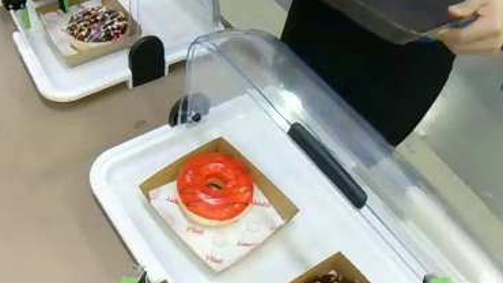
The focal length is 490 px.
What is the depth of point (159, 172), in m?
0.567
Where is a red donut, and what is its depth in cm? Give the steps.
Location: (215, 185)
Edge pixels: (177, 188), (253, 188)
Apparent size = 253 − 177 = 76 px
Actual size ≈ 8.8 cm
Distance = focal length × actual size / apparent size = 490 × 8.8 / 76 = 56.7 cm
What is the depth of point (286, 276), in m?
0.540
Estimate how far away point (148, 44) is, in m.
0.651
